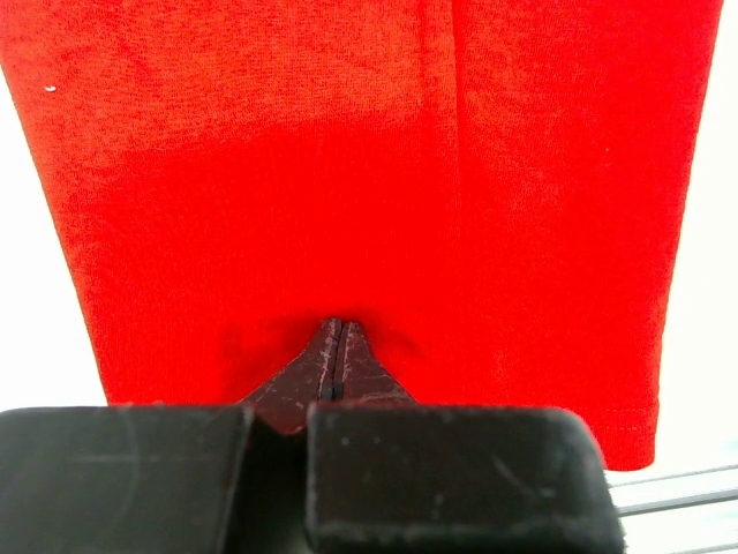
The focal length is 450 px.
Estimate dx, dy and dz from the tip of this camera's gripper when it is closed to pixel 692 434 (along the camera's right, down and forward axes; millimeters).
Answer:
(134, 43, 24)

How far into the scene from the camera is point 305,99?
12.4 cm

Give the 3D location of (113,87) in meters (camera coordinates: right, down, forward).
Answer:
(-0.067, -0.053, 0.122)

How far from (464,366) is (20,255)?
143 millimetres

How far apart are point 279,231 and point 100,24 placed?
0.231ft

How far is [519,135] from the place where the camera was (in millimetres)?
128

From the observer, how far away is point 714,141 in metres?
0.136

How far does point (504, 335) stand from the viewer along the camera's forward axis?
14.5 centimetres

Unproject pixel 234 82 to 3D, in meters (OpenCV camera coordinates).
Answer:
(-0.034, -0.054, 0.122)

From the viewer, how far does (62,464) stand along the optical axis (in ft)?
0.107

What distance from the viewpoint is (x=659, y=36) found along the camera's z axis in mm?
118

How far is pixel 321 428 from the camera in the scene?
3.5cm

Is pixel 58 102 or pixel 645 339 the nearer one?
pixel 58 102

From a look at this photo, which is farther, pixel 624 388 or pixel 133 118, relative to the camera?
pixel 624 388

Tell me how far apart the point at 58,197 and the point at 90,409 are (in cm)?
11.9

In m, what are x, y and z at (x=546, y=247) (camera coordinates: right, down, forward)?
(0.056, -0.010, 0.137)

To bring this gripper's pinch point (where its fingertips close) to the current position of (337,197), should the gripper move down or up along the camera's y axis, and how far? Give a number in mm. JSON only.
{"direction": "up", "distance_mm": 41}

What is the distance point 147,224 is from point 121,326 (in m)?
0.034

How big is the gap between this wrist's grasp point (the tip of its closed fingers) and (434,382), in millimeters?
34

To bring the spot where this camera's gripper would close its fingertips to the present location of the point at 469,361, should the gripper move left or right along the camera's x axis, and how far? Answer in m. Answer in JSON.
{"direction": "right", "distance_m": 0.041}

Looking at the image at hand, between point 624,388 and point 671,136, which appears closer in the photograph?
point 671,136

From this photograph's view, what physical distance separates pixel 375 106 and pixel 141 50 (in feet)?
0.210

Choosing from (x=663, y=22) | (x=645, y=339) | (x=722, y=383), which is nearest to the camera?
(x=663, y=22)

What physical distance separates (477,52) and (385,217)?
2.01 inches

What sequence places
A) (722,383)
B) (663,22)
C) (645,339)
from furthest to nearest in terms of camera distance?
(722,383), (645,339), (663,22)

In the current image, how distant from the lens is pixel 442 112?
126mm

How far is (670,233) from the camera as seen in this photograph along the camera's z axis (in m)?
0.135
